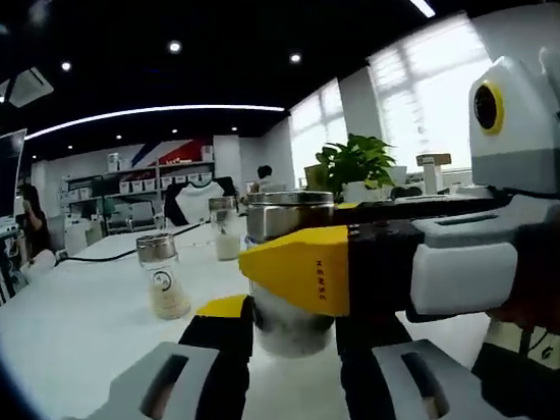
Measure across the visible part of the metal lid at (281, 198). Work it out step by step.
Physical span ≈ 3.9 cm
Edges: (248, 198), (333, 198)
Apparent span = 333 - 248 = 85 px
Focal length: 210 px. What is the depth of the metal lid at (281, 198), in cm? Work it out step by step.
Distance = focal length × physical span / apparent span = 210 × 3.9 / 85 = 9.6 cm
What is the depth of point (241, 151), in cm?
534.1
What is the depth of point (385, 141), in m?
2.51
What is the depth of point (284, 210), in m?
0.09
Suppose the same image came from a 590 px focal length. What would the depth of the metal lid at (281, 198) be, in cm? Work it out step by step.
Distance = focal length × physical span / apparent span = 590 × 3.9 / 85 = 27.1 cm
